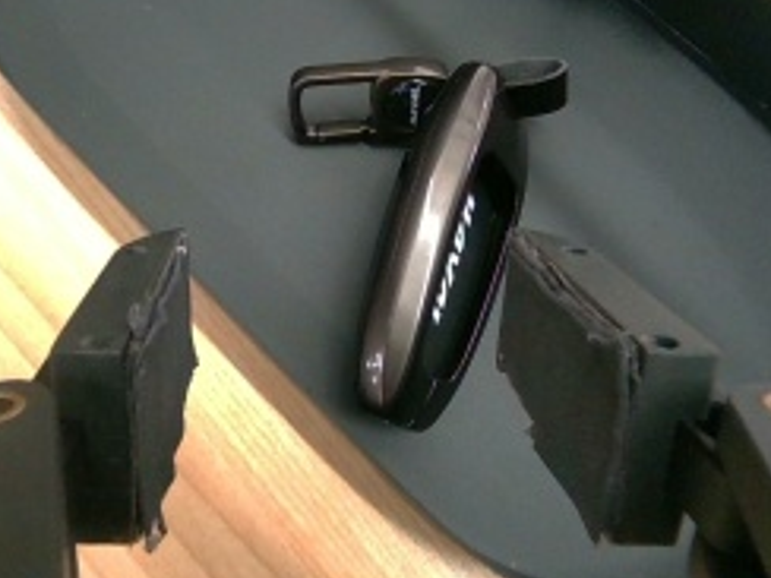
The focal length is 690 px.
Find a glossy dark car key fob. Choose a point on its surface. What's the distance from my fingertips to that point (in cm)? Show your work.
Where the fingertips would meet: at (343, 282), depth ~ 11.2 cm
Glossy dark car key fob: at (406, 80), depth ~ 18.0 cm
Ahead = object depth - fingertip depth = 18.0 - 11.2 = 6.8 cm
Right of the fingertips ~ 2.2 cm
Down from the fingertips ~ -4.9 cm
Distance = sqrt(ahead**2 + right**2 + down**2) = sqrt(6.8**2 + 2.2**2 + (-4.9)**2) = 8.7 cm
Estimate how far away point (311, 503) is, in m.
0.169
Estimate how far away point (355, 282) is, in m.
0.183
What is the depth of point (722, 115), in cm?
19.5
